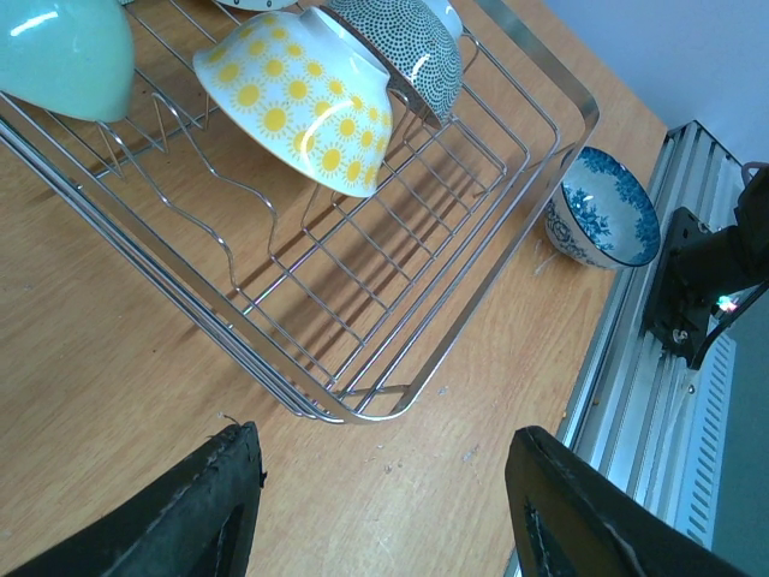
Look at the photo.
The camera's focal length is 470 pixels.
Relative to the jaws, the side-to-side position of the dish rack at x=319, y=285 is 1.8 inches left.
Measured along the approach axis, the fingertips are short of the blue floral bowl at x=602, y=222 by 14.5 inches.
Measured at the fingertips, my distance to the grey scale-patterned bowl at x=401, y=30 is 10.3 inches.
Depth aside, aligning with the yellow-flowered bowl at x=294, y=81 needs a move of 1.7 inches left and 2.4 inches up.
Laterally, the blue floral bowl at x=602, y=222 lies away from the gripper tips by 8.3 inches right.
The along-axis distance from the fingertips to the yellow-flowered bowl at x=294, y=81 works out to 6.5 inches.
Along where the gripper points, the separation between its tips and the dish rack is 8.3 inches.
